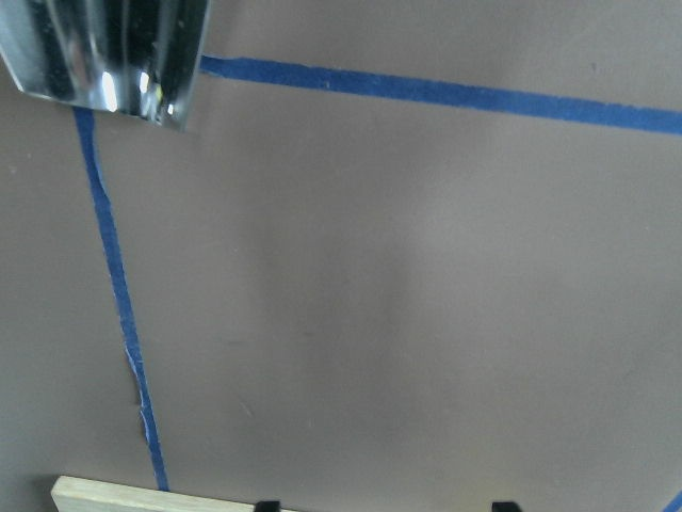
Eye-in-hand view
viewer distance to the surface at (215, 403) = 35.1 centimetres.
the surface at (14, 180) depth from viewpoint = 25.6 centimetres.
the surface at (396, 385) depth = 32.2 centimetres.
